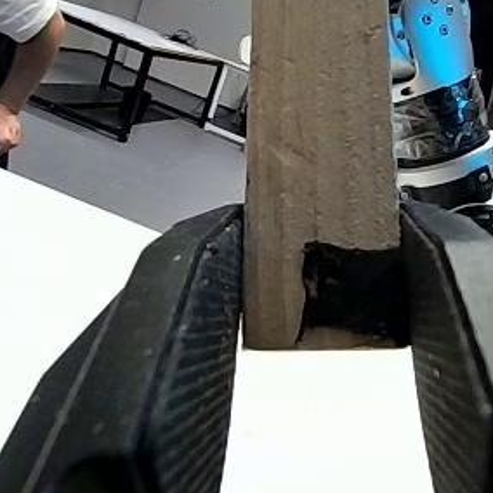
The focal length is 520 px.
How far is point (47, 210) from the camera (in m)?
0.627
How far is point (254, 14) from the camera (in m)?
0.102
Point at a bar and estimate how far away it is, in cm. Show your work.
Pixel: (323, 65)
Opposite edges: (254, 41), (386, 41)
Size in the image = 386 − 254 = 132 px
Physical size ≈ 2.5 cm
Distance from the camera = focal length × physical size ÷ size in the image = 520 × 2.5 ÷ 132 = 9.8 cm
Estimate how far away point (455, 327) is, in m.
0.063
